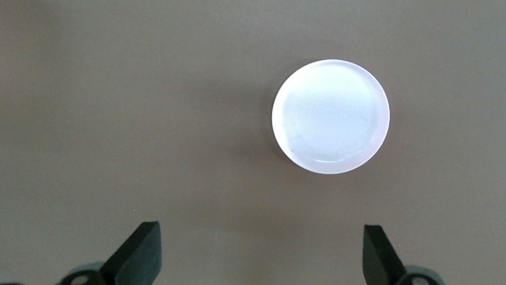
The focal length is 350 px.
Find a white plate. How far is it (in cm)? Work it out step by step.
Position in the image: (330, 113)
Endpoints: (272, 117), (389, 117)
Span in the image = 389 - 272 = 117 px
Physical span ≈ 18.5 cm
Depth = focal length × physical span / span in the image = 350 × 18.5 / 117 = 55.3 cm
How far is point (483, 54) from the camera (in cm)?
54.1
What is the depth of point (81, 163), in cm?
58.7
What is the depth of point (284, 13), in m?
0.535
